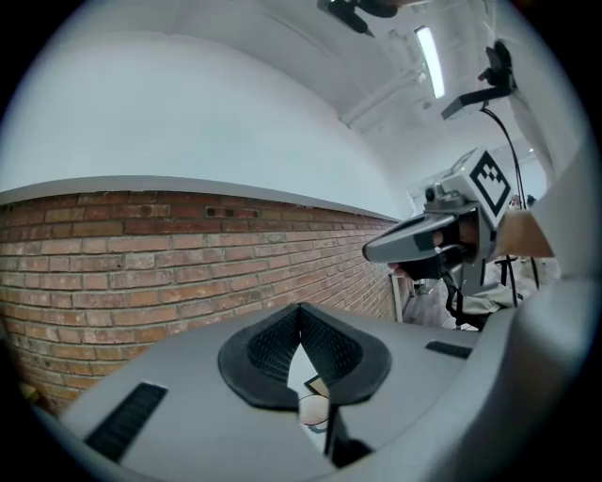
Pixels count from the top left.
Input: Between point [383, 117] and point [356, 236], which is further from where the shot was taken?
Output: I'd go with point [383, 117].
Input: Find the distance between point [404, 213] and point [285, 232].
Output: 289.4 cm or so.
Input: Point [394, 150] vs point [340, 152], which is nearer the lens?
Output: Point [340, 152] is closer to the camera.
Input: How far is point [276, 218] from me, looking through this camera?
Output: Approximately 68.1 cm.
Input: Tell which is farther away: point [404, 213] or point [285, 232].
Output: Point [404, 213] is the more distant one.
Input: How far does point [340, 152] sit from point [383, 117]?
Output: Straight line: 187.2 cm.
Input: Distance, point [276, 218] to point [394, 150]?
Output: My estimate is 334.5 cm.
